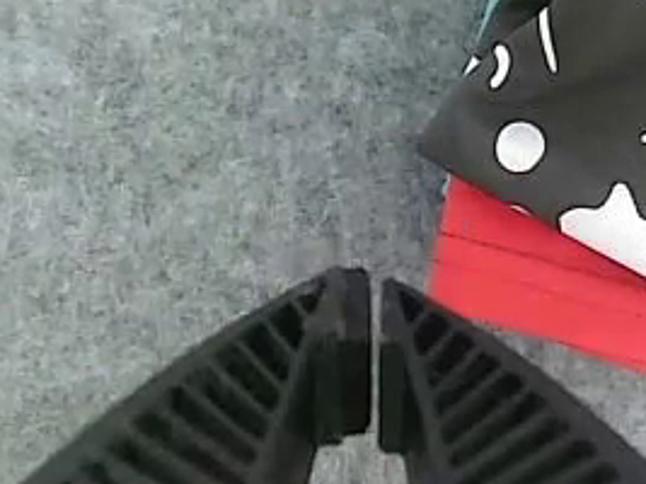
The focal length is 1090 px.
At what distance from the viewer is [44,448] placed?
0.263 metres

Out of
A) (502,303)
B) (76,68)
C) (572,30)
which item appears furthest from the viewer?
(76,68)

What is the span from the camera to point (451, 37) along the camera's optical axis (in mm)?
265

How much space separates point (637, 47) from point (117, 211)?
12.4 centimetres

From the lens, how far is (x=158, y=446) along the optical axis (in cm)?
10.5

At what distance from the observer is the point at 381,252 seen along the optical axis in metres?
0.269

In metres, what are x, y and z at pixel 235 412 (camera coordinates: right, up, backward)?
(-0.009, -0.017, -0.114)

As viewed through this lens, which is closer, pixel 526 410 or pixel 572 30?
pixel 526 410

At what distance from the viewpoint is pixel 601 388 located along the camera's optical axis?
280 millimetres

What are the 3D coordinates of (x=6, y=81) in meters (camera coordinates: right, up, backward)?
(-0.071, 0.037, -0.253)

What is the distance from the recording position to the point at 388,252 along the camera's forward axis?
269 millimetres

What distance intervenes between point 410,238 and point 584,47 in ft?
0.252

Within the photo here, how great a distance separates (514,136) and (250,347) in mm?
116

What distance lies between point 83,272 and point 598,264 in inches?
4.61

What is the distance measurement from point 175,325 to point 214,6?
0.075 metres

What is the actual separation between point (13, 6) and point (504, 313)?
130 millimetres

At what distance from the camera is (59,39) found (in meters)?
0.254

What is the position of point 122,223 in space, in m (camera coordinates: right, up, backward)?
(-0.046, 0.005, -0.260)

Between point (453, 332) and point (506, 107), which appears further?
point (506, 107)

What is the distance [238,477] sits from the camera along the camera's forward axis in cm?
10.2

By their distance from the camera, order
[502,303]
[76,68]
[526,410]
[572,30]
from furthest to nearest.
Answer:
[76,68] → [502,303] → [572,30] → [526,410]

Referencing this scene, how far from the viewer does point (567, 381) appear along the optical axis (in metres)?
0.279

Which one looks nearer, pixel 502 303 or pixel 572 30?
pixel 572 30
